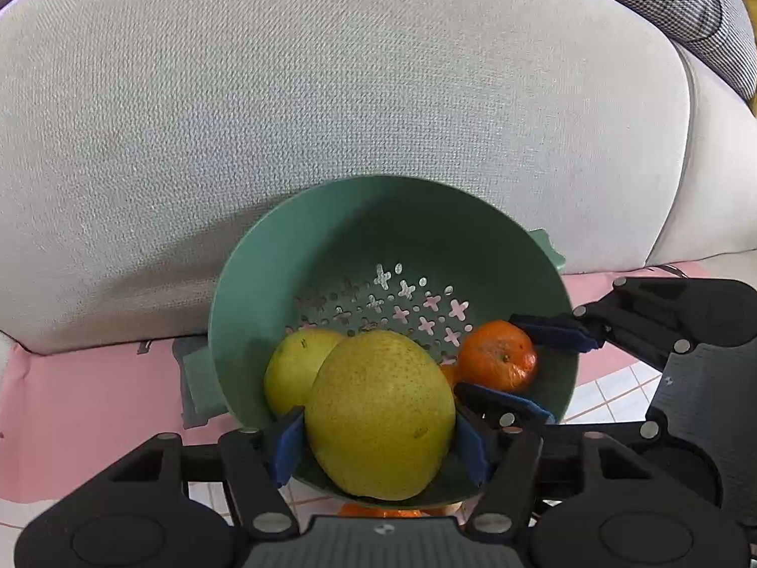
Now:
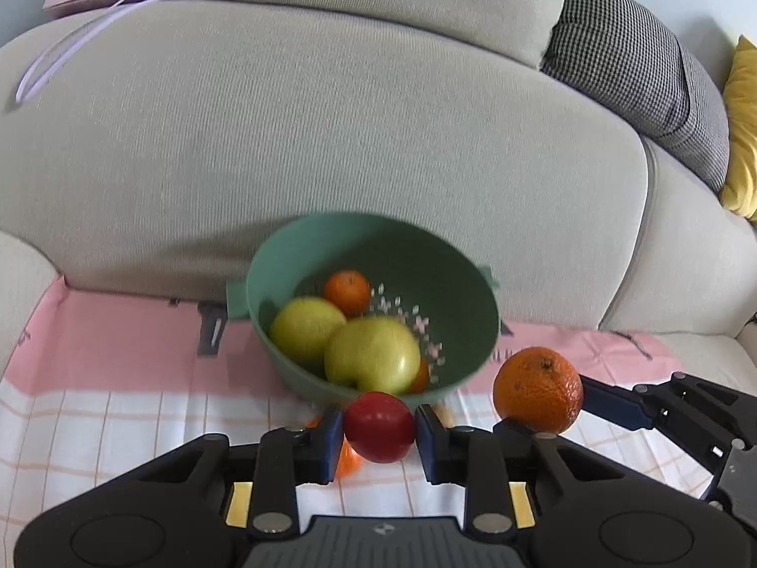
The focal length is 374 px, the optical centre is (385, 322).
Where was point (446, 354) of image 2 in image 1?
hidden
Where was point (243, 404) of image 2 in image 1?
hidden
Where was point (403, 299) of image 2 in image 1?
[430, 278]
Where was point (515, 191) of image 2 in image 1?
[553, 122]
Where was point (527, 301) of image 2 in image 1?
[572, 251]
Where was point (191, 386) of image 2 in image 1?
hidden
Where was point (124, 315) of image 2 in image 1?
[90, 377]
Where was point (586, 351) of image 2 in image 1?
hidden
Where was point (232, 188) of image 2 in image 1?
[169, 191]
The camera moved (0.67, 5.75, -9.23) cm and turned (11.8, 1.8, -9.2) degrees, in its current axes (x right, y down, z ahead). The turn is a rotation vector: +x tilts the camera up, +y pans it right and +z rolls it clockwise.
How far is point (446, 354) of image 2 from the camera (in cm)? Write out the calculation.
In image 1: hidden, so can't triangulate
Estimated depth ≈ 32.9 cm
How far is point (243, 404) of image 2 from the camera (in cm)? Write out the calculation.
In image 1: hidden, so can't triangulate
Estimated depth ≈ 26.7 cm
